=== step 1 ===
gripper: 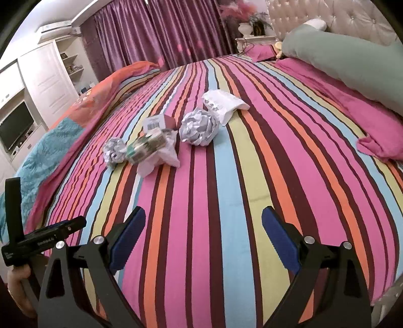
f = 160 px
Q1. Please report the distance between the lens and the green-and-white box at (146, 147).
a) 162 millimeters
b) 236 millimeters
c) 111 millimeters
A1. b

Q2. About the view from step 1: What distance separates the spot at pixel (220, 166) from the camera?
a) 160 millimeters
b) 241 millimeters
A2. b

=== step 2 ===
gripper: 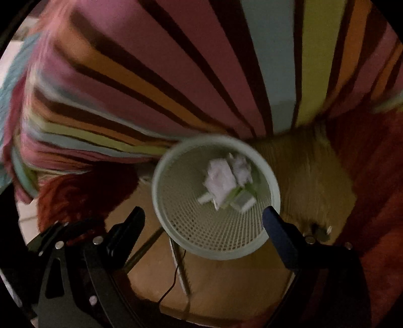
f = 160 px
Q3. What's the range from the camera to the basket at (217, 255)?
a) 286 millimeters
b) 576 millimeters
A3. a

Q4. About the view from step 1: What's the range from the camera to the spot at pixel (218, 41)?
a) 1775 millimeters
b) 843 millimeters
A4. a

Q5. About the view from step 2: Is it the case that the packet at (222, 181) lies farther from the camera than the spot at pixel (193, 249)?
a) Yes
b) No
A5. a

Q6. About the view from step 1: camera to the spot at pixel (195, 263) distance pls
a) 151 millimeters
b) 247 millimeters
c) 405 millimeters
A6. a

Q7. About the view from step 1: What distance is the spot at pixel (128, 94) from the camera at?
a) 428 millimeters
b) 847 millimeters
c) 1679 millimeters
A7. b

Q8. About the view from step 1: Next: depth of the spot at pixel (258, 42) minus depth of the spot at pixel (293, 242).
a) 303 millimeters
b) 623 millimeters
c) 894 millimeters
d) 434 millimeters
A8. c

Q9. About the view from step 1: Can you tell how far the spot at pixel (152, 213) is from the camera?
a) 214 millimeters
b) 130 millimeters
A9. a

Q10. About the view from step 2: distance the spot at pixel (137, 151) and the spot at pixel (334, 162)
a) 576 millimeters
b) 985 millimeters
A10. a

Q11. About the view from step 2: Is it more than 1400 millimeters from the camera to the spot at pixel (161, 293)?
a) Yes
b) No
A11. b

